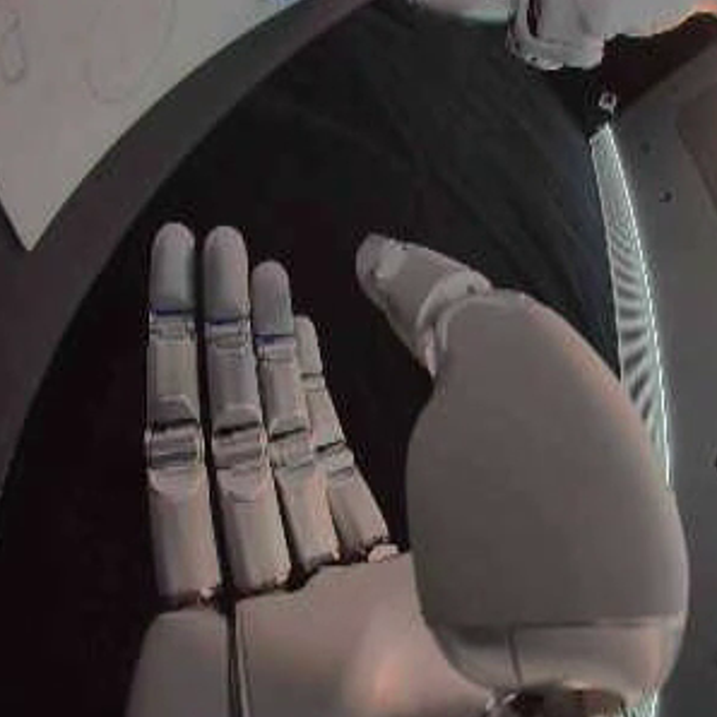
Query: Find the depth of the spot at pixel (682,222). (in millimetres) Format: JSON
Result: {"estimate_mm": 1106}
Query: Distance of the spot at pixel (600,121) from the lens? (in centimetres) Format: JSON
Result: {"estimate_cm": 192.3}
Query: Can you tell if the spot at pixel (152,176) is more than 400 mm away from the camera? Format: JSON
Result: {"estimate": false}
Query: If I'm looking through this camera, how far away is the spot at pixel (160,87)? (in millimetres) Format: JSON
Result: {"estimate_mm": 169}
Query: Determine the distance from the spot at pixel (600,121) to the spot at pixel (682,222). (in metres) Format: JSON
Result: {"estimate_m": 1.320}
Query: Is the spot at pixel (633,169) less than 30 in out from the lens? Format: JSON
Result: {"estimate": false}
